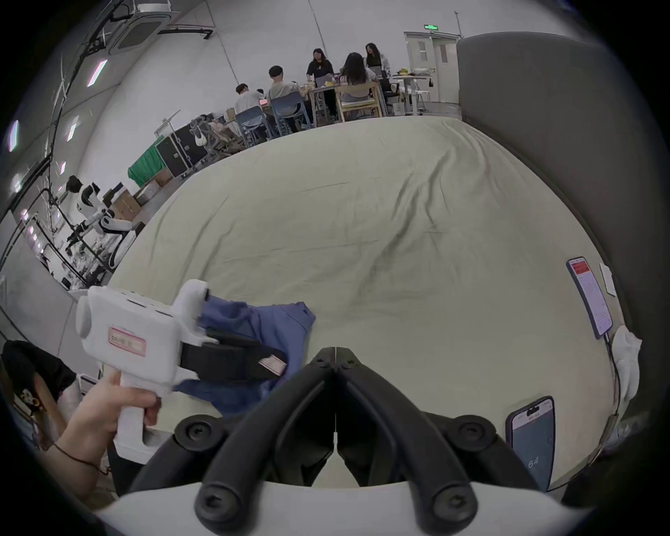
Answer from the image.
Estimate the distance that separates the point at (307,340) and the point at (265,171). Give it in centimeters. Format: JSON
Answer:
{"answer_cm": 69.1}
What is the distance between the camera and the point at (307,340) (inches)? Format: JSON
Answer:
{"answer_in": 10.1}
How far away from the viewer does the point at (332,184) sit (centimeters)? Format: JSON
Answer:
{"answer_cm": 49.3}
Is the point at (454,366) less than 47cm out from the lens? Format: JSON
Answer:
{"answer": true}
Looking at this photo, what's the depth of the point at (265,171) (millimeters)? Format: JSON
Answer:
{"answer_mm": 694}
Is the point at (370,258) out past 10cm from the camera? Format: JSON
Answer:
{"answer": true}
